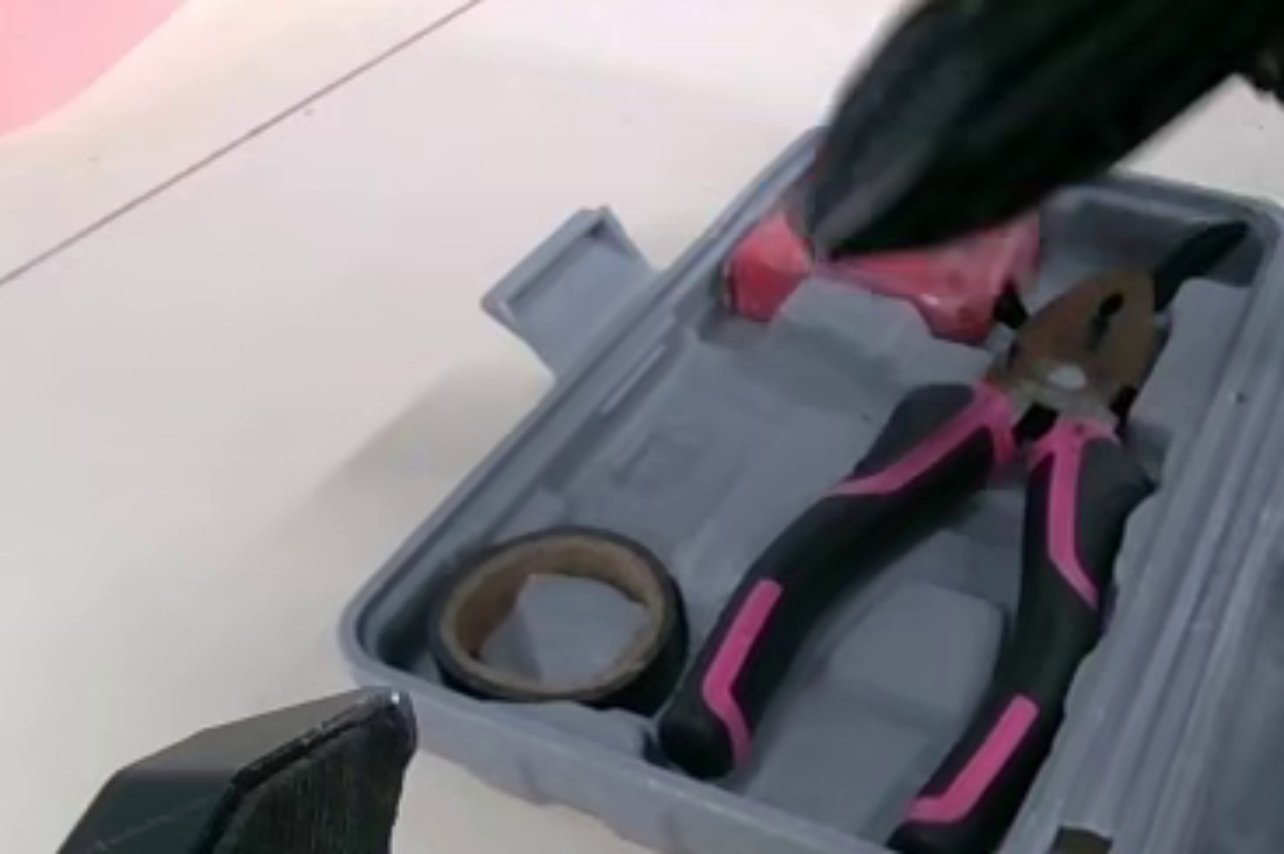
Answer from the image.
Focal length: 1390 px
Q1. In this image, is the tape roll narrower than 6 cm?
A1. yep

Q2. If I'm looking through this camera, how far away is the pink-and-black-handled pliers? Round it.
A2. 27 cm

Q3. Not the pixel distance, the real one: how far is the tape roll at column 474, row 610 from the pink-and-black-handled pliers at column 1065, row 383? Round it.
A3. 12 cm

